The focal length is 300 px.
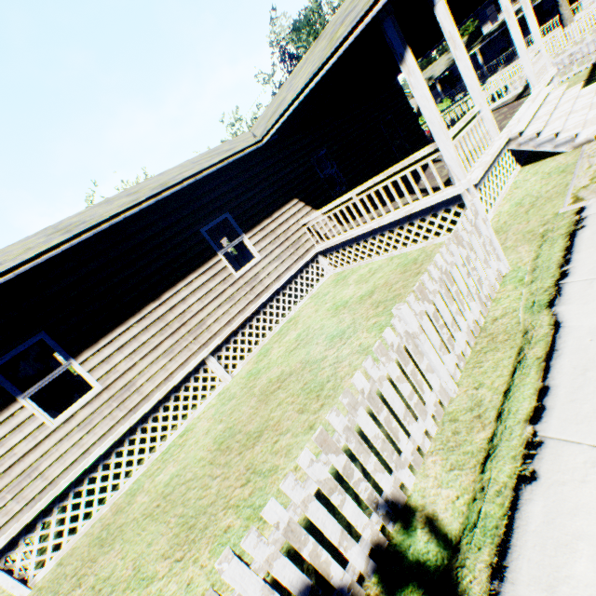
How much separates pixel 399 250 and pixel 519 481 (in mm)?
6433

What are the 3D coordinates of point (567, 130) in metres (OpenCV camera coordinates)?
(6.38, -3.95, 7.05)

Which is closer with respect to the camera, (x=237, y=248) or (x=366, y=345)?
(x=366, y=345)

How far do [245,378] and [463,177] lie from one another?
6525 millimetres

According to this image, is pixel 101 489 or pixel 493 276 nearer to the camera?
pixel 493 276

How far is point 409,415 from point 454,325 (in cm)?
133

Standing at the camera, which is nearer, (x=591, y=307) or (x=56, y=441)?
(x=591, y=307)

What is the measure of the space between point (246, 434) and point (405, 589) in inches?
139

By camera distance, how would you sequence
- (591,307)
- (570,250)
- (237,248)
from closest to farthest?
(591,307) < (570,250) < (237,248)

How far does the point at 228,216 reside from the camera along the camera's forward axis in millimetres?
8391

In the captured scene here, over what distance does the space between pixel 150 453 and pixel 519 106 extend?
14.7 metres

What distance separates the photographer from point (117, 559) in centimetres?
460

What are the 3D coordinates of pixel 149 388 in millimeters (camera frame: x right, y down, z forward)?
(-3366, 2058, 6754)

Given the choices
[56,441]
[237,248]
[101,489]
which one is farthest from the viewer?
[237,248]

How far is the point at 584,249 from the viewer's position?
3.95 m

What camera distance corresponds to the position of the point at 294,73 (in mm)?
11133

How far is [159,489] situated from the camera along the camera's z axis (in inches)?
218

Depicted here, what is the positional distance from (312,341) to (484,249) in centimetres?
387

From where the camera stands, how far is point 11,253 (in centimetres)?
682

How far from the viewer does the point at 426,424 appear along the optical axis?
3.04m

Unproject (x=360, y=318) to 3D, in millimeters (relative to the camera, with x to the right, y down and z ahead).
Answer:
(1344, 428, 6371)

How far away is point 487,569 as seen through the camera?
202cm

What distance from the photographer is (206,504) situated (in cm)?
443
